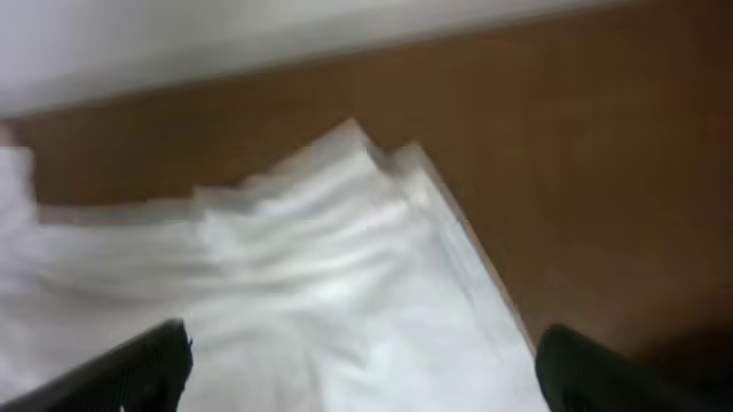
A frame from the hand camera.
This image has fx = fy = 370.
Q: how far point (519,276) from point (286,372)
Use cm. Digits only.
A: 20.4
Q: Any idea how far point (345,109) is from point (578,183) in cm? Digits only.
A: 19.8
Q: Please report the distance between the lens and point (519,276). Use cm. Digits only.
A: 28.5
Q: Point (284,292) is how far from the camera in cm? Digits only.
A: 31.8
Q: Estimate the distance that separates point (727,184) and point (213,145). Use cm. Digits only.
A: 41.1
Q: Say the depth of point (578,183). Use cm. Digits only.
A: 28.4
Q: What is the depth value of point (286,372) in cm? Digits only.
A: 31.0
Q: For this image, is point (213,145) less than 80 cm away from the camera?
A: Yes.
